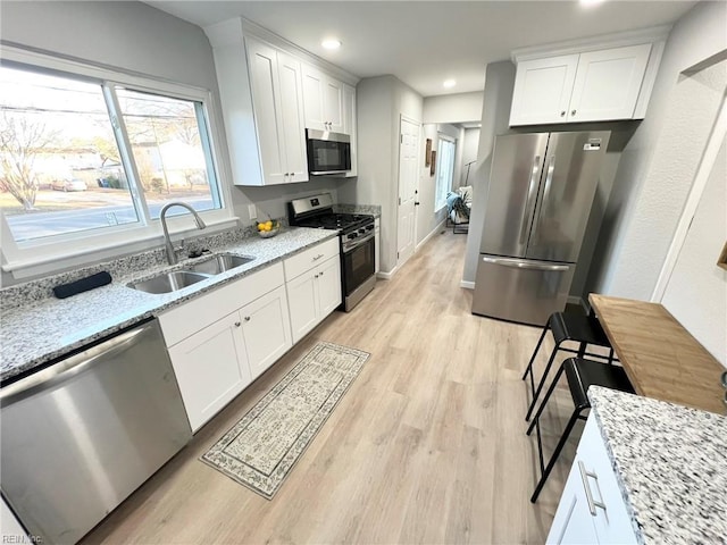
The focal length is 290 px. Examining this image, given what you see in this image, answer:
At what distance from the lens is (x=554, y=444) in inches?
67.9

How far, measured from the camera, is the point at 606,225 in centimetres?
294

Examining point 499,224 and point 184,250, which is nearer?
point 184,250

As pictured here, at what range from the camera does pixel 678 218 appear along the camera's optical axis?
6.74 ft

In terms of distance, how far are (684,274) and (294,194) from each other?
3.10 metres

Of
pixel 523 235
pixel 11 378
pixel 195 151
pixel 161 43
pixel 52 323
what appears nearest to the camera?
pixel 11 378

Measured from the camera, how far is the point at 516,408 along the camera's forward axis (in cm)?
198

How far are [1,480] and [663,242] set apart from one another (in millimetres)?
3781

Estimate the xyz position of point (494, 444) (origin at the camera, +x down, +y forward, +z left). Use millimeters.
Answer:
(1031, 1729, -786)

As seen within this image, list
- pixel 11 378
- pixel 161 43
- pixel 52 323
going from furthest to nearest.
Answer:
pixel 161 43, pixel 52 323, pixel 11 378

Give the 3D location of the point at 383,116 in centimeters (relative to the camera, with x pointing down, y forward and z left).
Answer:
(-188, 348, -24)

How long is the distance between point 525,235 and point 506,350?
1.09m

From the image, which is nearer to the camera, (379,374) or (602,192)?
(379,374)

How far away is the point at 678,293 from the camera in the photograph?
1528mm

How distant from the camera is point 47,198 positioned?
1571 millimetres

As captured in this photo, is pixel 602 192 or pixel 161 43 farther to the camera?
pixel 602 192

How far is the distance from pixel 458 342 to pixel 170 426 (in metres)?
2.26

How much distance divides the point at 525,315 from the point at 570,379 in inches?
65.6

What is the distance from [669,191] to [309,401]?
2.96 m

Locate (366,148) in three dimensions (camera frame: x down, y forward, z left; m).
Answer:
(-1.59, 3.68, -0.04)

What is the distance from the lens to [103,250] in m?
1.75

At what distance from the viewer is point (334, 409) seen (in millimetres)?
1984

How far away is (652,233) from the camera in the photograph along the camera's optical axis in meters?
2.18
